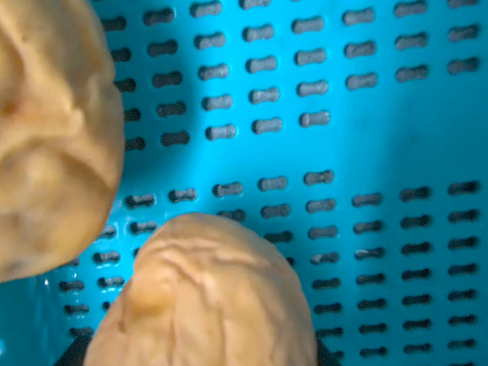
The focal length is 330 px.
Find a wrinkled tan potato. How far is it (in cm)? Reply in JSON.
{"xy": [201, 355], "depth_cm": 6.5}
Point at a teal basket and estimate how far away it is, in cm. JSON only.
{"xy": [403, 44], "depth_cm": 10.7}
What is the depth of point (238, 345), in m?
0.07
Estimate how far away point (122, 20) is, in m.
0.11
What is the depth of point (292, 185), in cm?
11.5
